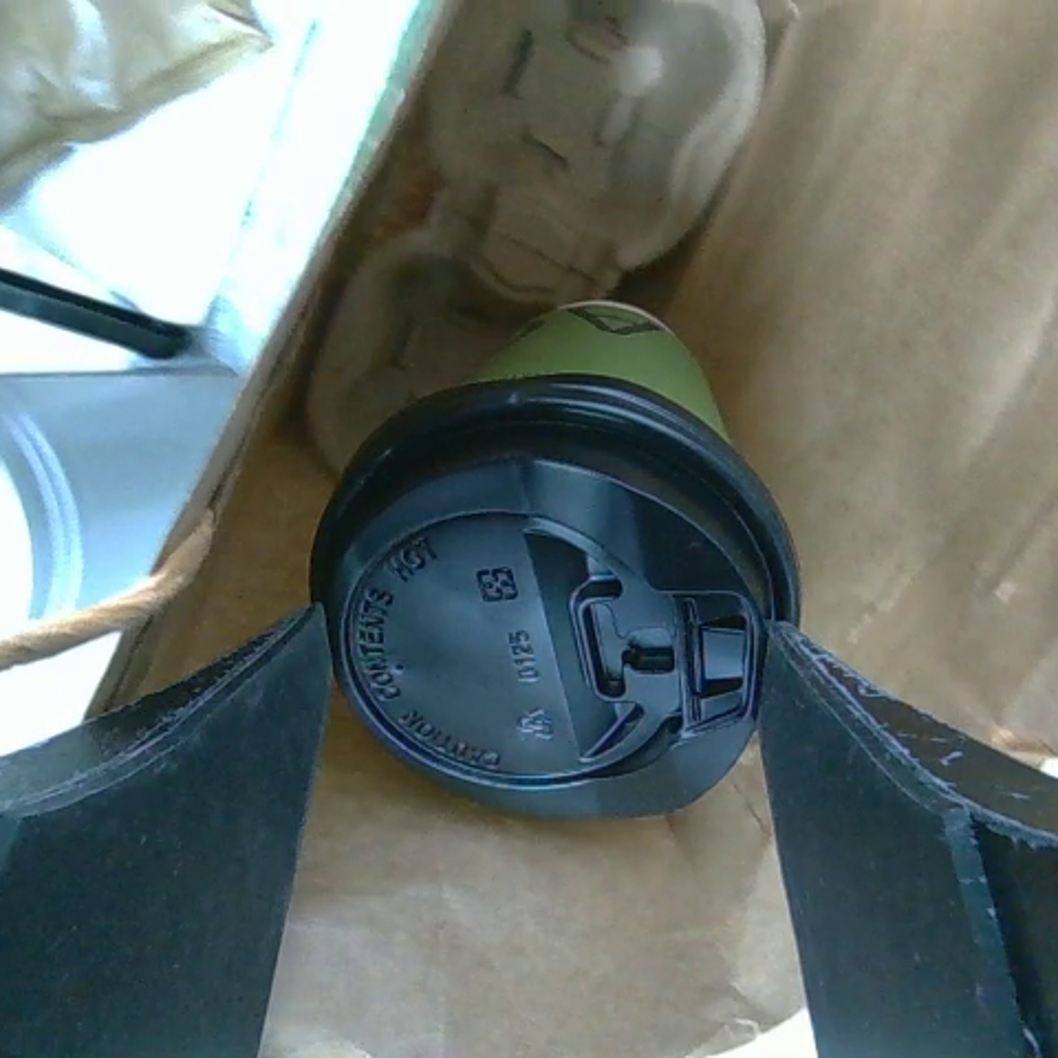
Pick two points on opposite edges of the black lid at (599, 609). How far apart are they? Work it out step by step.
Actual span ≈ 7.8 cm
Opposite edges: (328, 504), (760, 671)
Span in the image = √((760 − 328)² + (671 − 504)²) = 463 px
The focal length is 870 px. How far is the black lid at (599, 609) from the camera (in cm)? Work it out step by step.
Depth = focal length × actual span / span in the image = 870 × 7.8 / 463 = 14.7 cm
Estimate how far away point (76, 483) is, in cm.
28.6
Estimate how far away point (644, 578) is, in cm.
14.1
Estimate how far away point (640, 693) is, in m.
0.15
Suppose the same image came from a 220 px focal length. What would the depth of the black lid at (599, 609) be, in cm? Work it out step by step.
Depth = focal length × actual span / span in the image = 220 × 7.8 / 463 = 3.7 cm
